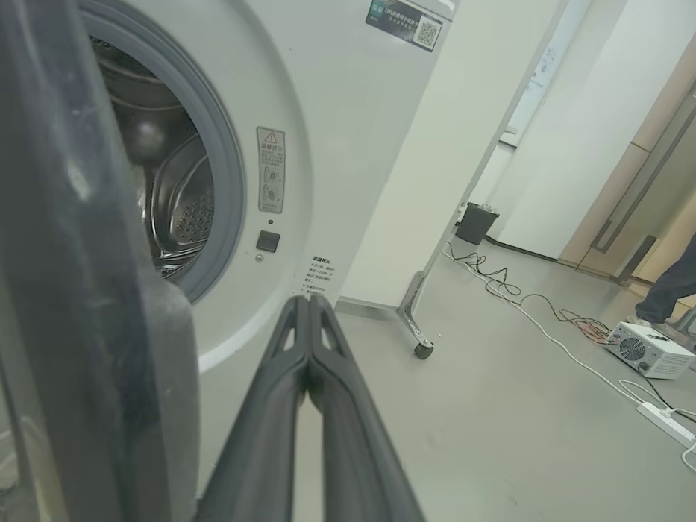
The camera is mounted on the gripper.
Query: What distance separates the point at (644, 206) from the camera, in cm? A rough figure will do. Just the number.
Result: 327
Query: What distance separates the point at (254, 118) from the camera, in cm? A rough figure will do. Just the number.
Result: 31
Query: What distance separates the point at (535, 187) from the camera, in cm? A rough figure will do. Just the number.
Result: 313
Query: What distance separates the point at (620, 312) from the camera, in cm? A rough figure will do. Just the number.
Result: 264
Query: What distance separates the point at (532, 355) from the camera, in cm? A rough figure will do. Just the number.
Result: 154
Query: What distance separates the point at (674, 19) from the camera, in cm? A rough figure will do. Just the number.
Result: 265
